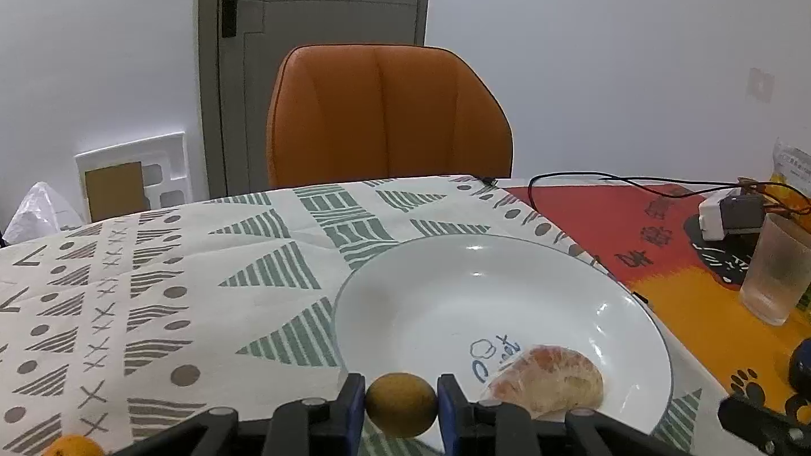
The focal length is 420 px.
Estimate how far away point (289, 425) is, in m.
0.087
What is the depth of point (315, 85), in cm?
62.5
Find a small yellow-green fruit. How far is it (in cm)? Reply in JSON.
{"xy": [402, 405], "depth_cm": 13.1}
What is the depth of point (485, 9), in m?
1.159
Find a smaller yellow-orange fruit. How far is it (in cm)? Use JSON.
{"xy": [67, 454], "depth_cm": 13.7}
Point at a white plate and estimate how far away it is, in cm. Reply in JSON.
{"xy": [456, 305], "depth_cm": 29.6}
